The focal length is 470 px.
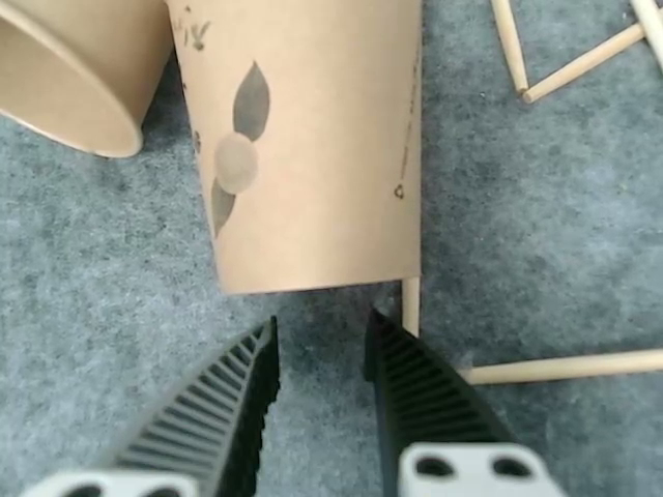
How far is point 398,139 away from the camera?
0.304 ft

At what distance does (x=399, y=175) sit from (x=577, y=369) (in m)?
0.069

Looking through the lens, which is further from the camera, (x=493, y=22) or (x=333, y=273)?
(x=493, y=22)

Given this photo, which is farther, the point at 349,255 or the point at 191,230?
the point at 191,230

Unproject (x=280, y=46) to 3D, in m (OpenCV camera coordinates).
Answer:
(-0.007, -0.036, 0.086)

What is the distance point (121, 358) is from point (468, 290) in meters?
0.100

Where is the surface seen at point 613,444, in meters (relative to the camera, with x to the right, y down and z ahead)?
(0.073, 0.050, 0.117)

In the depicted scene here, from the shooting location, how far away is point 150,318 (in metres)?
0.137

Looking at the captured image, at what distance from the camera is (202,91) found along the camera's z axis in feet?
0.312

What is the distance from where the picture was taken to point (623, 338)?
0.120 m

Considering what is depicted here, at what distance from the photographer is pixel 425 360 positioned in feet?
0.320

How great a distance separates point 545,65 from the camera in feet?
0.429

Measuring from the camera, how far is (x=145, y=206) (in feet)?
0.465

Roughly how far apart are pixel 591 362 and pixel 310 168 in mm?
86

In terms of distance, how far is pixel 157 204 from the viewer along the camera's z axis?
141mm

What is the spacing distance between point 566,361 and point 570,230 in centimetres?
3.4

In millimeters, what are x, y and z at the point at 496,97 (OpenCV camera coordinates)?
(49, -40, 132)

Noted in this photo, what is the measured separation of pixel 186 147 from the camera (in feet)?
0.464

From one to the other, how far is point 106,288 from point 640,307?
5.76 inches

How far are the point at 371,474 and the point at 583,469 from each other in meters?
0.053

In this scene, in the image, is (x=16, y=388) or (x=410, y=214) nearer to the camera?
(x=410, y=214)
